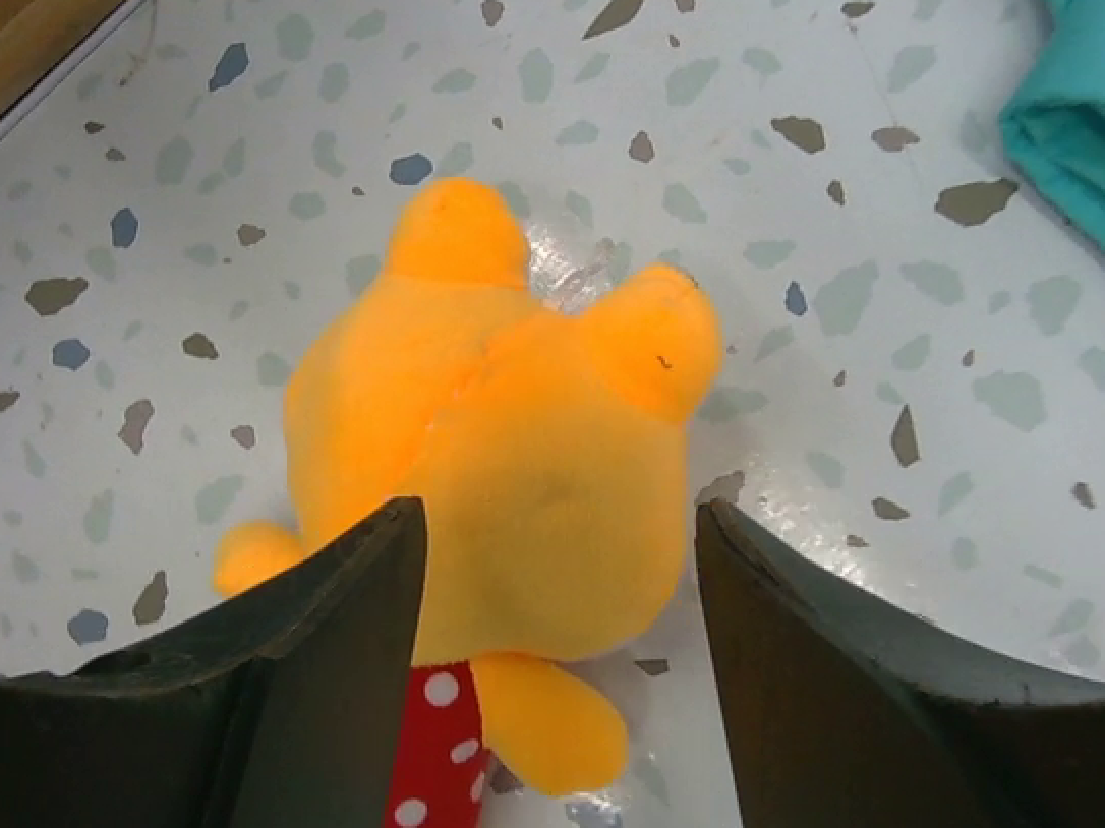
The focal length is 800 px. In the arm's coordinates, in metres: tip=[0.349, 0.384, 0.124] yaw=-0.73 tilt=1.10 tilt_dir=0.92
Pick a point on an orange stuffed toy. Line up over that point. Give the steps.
Orange stuffed toy: at (532, 420)
Spot straight below the gripper: (581, 528)
Gap right in the image ≈ -0.009 m
Gap up in the image ≈ 0.024 m
Image right, in the arm's axes = (cos(yaw), sin(yaw)) = (cos(-0.73), sin(-0.73)) = (0.745, -0.667)
Image up, in the arm's axes = (-sin(yaw), cos(yaw)) = (0.667, 0.745)
Move = gap right × image right + gap up × image up = -0.009 × (0.745, -0.667) + 0.024 × (0.667, 0.745) = (0.009, 0.024) m
Goal = tip + move = (0.349, 0.384) + (0.009, 0.024) = (0.358, 0.408) m
Length of the move = √(0.009² + 0.024²) = 0.026 m
Lined up before the move (within 0.02 m)? 0.026 ≥ 0.02, so no
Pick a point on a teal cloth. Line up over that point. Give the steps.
Teal cloth: at (1101, 121)
Spot straight below the gripper: (581, 528)
Gap right in the image ≈ 0.142 m
Gap up in the image ≈ 0.115 m
Image right, in the arm's axes = (cos(yaw), sin(yaw)) = (cos(-0.73), sin(-0.73)) = (0.745, -0.667)
Image up, in the arm's axes = (-sin(yaw), cos(yaw)) = (0.667, 0.745)
Move = gap right × image right + gap up × image up = 0.142 × (0.745, -0.667) + 0.115 × (0.667, 0.745) = (0.182, -0.009) m
Goal = tip + move = (0.349, 0.384) + (0.182, -0.009) = (0.531, 0.375) m
Length of the move = √(0.182² + (-0.009)²) = 0.182 m
Lined up before the move (within 0.02 m)? 0.182 ≥ 0.02, so no
